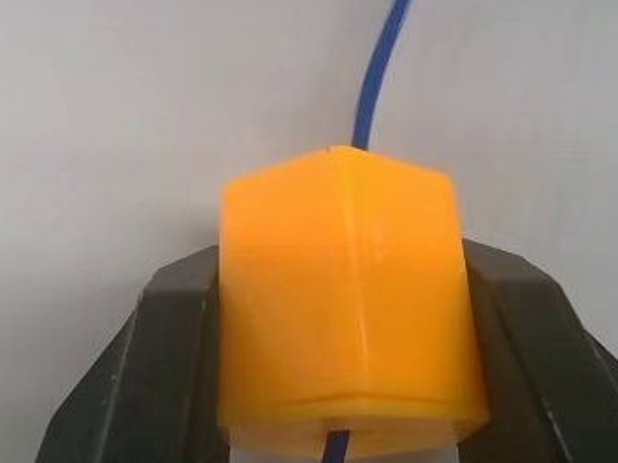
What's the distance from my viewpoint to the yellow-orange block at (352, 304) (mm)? The camera is 73 millimetres from the yellow-orange block at (352, 304).
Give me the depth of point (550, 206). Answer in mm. Point (550, 206) sits about 116 millimetres away.
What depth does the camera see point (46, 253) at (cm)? 10.9 centimetres, roughly.
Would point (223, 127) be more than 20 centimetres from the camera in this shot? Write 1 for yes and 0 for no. 0
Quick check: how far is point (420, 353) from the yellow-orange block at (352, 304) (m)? That's roughly 0.009 metres.
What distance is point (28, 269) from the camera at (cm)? Looks like 10.9 centimetres.
